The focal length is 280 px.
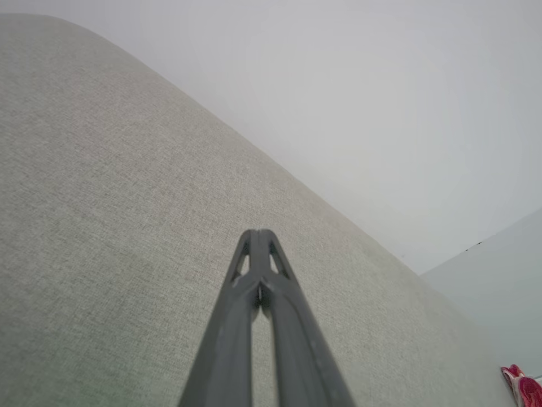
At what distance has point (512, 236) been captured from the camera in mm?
781

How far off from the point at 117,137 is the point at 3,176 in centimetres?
10.2

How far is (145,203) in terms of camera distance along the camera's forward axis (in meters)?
0.22

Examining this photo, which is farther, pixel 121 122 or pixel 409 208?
pixel 409 208

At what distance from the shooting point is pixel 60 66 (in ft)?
0.91

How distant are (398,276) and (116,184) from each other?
0.41 metres

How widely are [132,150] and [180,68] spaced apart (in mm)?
356

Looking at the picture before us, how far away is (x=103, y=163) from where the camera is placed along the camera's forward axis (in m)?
0.22

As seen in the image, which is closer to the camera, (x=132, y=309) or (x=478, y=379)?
(x=132, y=309)

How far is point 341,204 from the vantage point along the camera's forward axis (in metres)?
0.71

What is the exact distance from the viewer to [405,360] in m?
0.31

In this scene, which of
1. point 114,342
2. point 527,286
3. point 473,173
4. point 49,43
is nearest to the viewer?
point 114,342

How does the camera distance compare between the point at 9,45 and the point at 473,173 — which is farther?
the point at 473,173

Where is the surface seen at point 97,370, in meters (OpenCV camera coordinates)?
(-0.091, 0.088, 0.141)

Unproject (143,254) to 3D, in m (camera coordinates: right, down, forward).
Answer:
(-0.090, 0.035, 0.191)

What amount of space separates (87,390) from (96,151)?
0.567 ft

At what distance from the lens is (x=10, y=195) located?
0.16 meters

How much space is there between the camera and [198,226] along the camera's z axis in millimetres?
239

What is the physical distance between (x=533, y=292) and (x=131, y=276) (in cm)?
124.6

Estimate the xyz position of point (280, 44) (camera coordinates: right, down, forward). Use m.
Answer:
(0.017, -0.293, 0.502)

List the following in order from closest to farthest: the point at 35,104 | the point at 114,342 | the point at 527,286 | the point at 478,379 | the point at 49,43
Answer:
the point at 114,342, the point at 35,104, the point at 49,43, the point at 478,379, the point at 527,286

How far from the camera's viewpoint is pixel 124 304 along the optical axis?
0.17 metres

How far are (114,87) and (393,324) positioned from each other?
1.407ft
